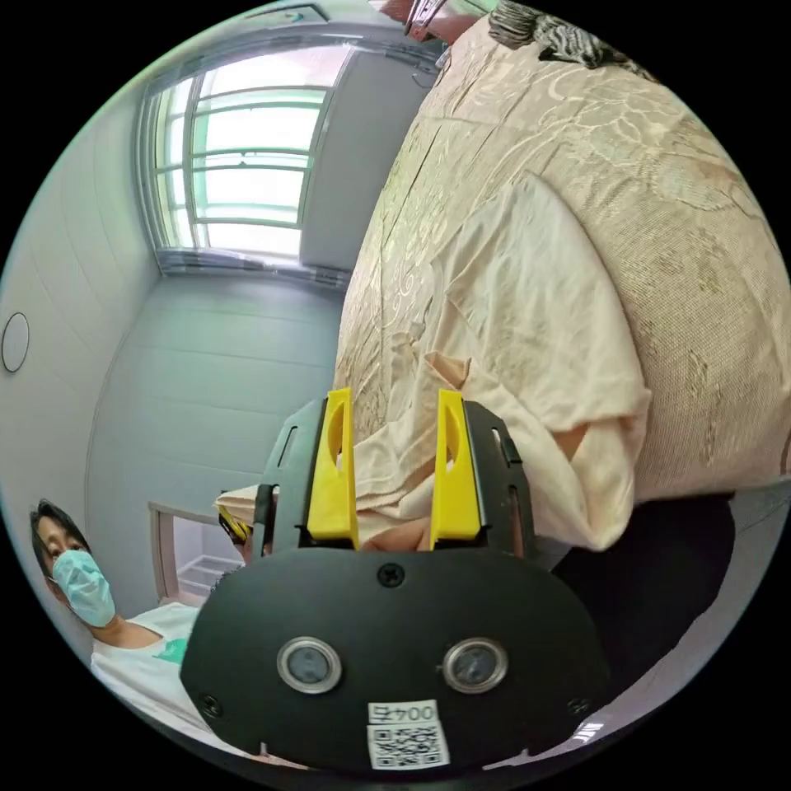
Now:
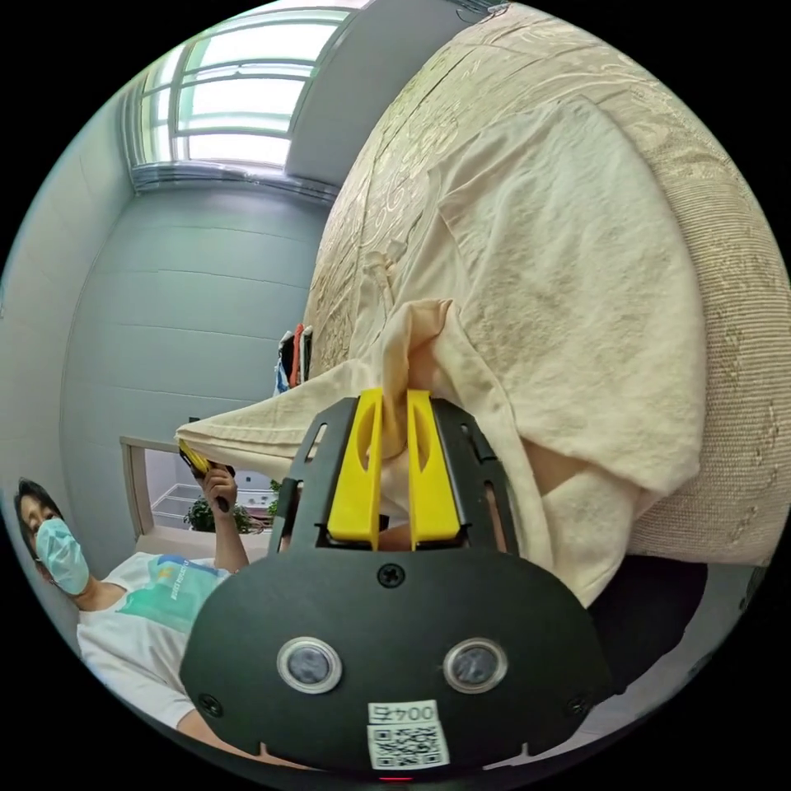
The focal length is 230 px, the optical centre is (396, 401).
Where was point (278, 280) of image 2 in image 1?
[303, 362]
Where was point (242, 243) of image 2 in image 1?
[268, 328]
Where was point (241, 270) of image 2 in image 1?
[268, 353]
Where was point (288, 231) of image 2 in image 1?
[309, 316]
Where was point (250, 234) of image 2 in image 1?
[275, 320]
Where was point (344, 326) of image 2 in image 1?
[376, 399]
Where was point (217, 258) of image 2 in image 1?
[245, 341]
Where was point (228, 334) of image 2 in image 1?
[260, 412]
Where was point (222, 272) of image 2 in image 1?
[251, 355]
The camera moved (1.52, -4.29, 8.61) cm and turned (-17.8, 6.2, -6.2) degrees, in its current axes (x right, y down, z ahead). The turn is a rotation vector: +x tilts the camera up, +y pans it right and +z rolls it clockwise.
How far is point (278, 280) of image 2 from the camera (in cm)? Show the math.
Match in image 1: (303, 362)
Lens distortion: too large to triangulate
Depth ≈ 243.1 cm
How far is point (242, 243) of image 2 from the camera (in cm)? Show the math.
Match in image 1: (268, 328)
Lens distortion: too large to triangulate
Depth ≈ 212.7 cm
